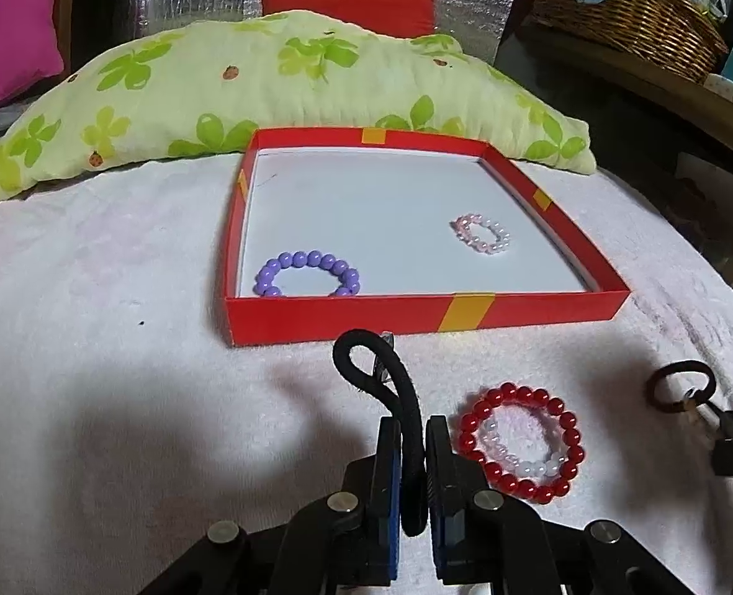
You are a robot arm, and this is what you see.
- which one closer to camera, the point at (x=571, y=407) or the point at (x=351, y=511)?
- The point at (x=351, y=511)
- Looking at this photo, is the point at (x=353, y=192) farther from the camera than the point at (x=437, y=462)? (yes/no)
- Yes
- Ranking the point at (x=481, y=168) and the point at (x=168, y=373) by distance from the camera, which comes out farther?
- The point at (x=481, y=168)
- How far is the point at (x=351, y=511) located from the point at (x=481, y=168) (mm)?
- Approx. 409 millimetres
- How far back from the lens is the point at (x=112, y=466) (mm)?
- Approx. 132 millimetres
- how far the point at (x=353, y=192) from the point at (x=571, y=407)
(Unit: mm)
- Approx. 238 millimetres
